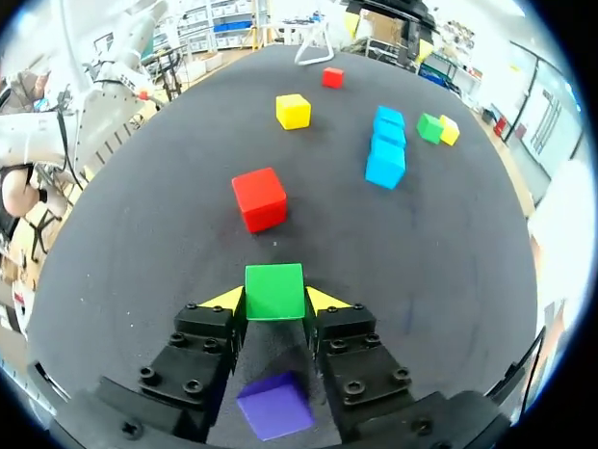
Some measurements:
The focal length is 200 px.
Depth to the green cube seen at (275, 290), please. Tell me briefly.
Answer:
The depth is 9.3 centimeters.
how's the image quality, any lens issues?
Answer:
Wide-angle distortion, dark corners, overexposed background.
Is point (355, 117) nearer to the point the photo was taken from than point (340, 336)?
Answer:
Nope
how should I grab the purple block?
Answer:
Grip it by two opposite flat sides.
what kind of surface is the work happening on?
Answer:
A dark grey tabletop with rounded edges, in a bright lab-like room.
